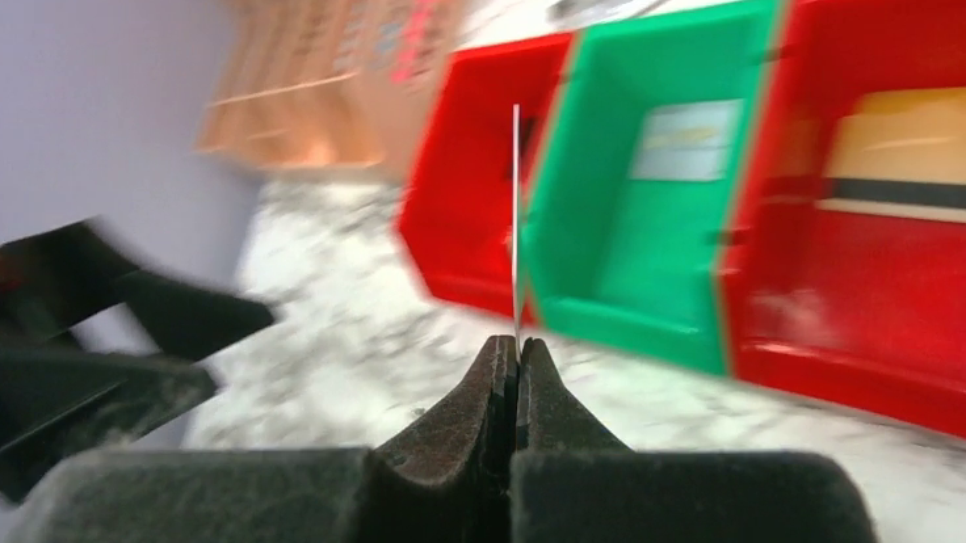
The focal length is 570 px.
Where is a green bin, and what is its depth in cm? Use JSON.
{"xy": [637, 182], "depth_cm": 37.5}
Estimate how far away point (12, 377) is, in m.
0.23
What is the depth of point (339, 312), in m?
0.55
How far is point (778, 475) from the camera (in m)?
0.03
